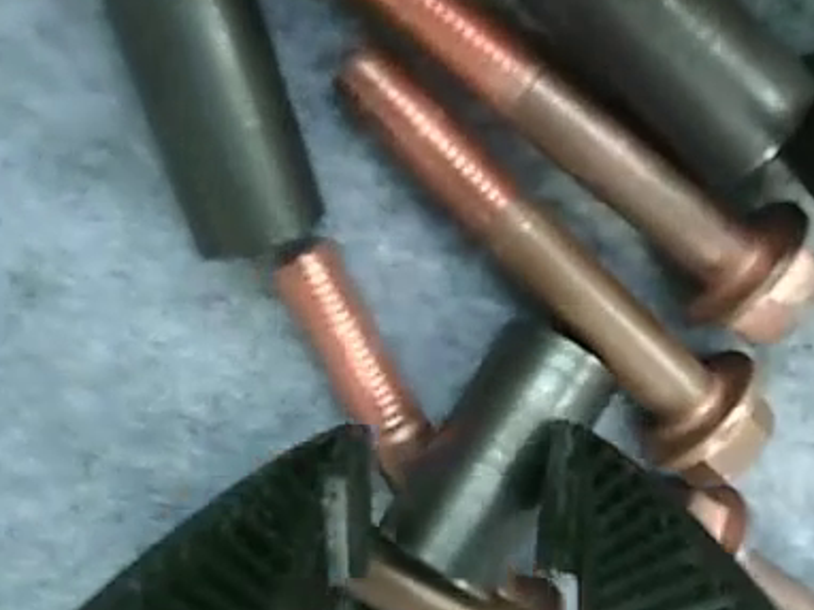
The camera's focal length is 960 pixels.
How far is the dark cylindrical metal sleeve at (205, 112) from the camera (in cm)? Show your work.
Actual size ≈ 1.6 cm
Edge pixels: (154, 129), (284, 88)
Size in pixels = √((284 − 154)² + (129 − 88)²) = 136 px
Distance from the camera = focal length × actual size ÷ size in pixels = 960 × 1.6 ÷ 136 = 11.3 cm
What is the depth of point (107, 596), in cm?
9.1
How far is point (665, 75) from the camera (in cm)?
10.7
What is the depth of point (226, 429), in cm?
14.0
